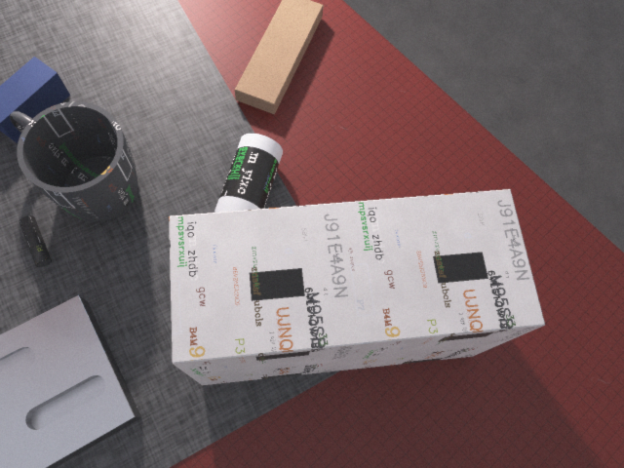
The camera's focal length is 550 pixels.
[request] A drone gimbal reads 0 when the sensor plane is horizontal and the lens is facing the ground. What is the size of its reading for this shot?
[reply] about 21°
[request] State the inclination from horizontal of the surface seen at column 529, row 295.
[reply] about 0°
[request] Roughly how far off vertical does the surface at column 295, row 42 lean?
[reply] about 90°
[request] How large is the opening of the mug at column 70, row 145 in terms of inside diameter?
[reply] about 3.1 inches
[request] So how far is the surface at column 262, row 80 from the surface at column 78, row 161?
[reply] about 8.1 inches
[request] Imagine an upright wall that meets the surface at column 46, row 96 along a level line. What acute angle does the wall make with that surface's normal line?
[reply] about 90°
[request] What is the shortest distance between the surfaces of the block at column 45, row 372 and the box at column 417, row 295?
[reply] about 2.3 inches
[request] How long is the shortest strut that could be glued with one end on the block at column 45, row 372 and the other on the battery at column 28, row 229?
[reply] about 2.0 inches
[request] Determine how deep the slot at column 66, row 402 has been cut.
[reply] about 0.4 inches
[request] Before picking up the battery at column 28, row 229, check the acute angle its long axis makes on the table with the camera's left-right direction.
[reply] about 62°
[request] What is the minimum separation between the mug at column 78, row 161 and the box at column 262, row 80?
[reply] about 5.0 inches
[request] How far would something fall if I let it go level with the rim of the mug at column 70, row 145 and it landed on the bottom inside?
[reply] about 3.2 inches
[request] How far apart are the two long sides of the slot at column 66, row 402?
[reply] about 0.7 inches
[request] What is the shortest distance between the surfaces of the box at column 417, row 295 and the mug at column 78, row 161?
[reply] about 3.7 inches
